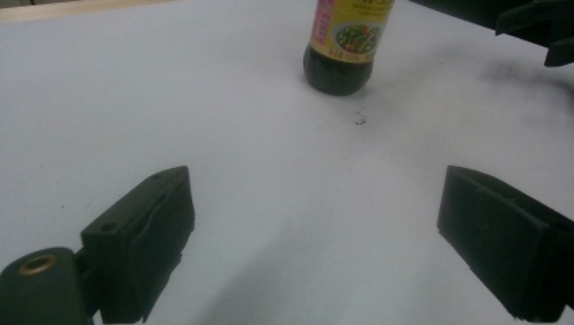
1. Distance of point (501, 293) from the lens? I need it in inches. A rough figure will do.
3 inches.
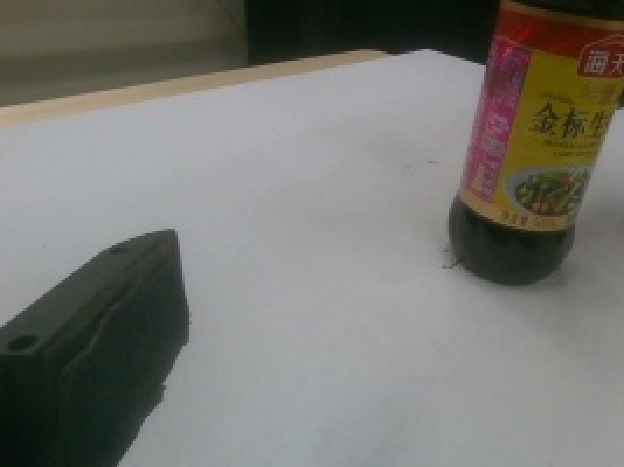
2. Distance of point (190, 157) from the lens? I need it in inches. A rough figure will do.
14 inches.
